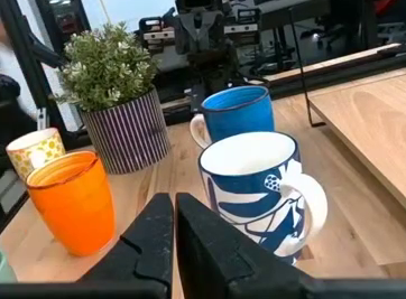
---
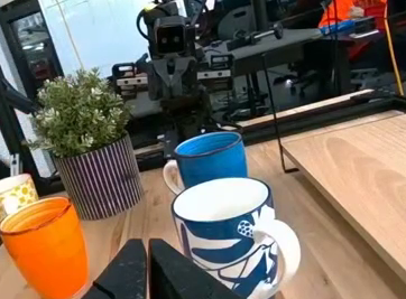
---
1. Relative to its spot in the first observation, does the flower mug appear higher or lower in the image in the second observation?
lower
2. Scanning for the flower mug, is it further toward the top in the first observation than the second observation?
yes
